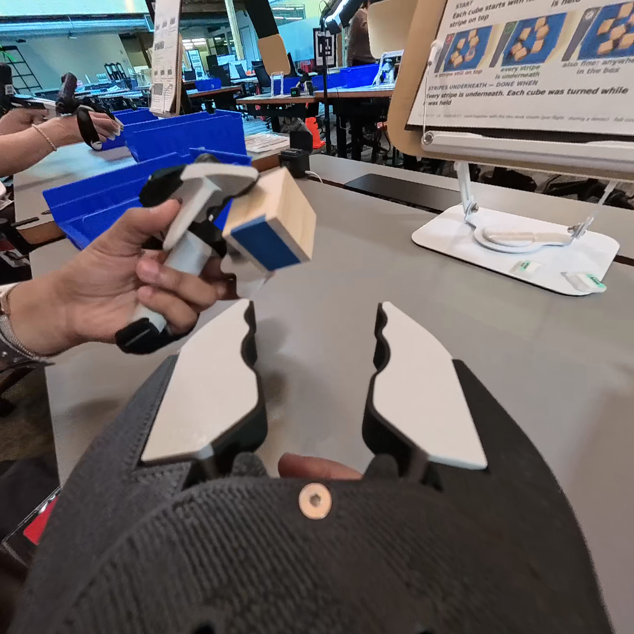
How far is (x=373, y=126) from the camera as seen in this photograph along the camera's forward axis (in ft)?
8.497

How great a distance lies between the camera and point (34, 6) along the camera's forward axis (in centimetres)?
421.9

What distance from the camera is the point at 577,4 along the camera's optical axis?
21.4 cm

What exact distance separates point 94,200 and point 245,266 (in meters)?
0.471

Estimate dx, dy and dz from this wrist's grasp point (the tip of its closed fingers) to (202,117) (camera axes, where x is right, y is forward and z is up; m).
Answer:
(-0.360, 0.690, 0.621)

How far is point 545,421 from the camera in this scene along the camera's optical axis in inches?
8.06

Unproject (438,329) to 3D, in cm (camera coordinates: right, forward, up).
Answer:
(12.8, 28.0, -1.3)

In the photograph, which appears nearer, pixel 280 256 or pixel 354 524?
pixel 354 524

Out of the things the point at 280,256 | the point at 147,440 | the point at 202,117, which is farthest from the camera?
the point at 202,117

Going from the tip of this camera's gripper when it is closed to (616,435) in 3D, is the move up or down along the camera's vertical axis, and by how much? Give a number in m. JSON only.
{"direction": "down", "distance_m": 0.093}

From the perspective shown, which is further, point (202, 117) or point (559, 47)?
point (202, 117)

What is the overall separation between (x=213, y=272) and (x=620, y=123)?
1.148 ft

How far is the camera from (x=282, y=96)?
2.277 meters

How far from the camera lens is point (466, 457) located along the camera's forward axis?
0.063m

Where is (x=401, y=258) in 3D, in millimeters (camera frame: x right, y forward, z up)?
(122, 384, 85)

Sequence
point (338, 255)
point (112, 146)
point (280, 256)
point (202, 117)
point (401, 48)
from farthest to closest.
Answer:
point (401, 48)
point (112, 146)
point (202, 117)
point (338, 255)
point (280, 256)

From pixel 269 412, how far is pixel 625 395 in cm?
28.9

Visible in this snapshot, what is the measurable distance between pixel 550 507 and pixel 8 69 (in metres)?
1.228

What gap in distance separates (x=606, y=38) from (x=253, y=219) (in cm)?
31.3

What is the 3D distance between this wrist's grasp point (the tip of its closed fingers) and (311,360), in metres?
0.132

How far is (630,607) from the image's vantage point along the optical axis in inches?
5.35

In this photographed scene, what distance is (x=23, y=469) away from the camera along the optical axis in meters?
0.294

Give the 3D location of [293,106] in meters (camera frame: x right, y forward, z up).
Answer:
(-0.199, 2.276, 1.801)

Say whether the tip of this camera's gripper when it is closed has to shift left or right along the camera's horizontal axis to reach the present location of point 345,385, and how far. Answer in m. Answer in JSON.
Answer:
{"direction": "right", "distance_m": 0.027}

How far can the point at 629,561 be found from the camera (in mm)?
148

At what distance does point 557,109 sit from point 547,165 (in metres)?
0.044
